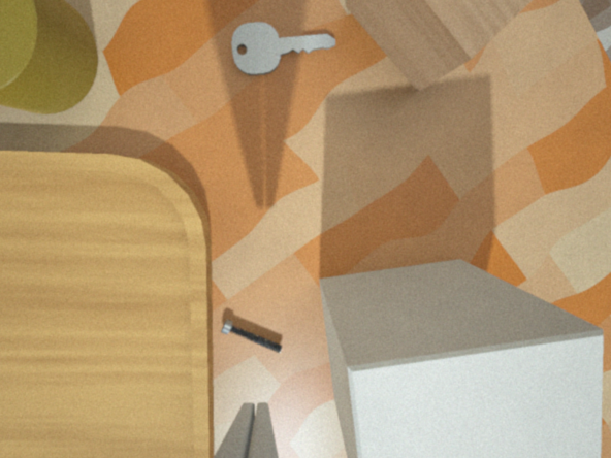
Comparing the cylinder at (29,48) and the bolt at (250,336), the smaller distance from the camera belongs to the cylinder.
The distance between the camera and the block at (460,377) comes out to 8.4 cm.
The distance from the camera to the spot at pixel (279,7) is 13.5 cm.
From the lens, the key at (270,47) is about 13.4 cm away.
